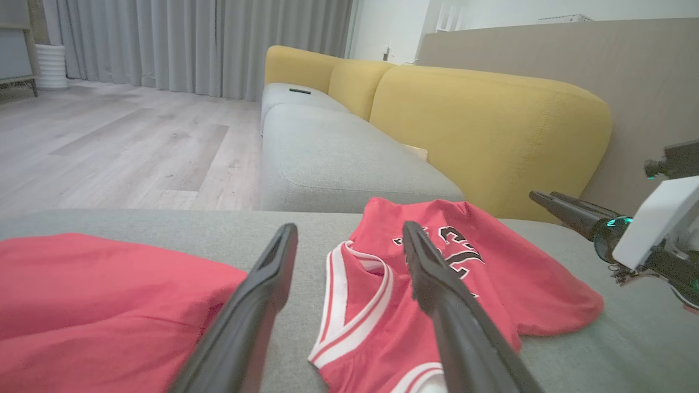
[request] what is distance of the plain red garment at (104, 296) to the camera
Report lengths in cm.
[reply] Around 15.9 cm.
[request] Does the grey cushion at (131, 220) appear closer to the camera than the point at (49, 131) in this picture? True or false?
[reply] true
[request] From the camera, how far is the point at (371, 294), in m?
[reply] About 0.254 m from the camera.
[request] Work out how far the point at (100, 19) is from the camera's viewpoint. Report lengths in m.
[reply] Estimated at 2.675 m.
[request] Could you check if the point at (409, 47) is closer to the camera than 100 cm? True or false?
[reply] false
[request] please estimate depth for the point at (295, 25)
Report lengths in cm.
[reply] I'd say 320.0 cm.
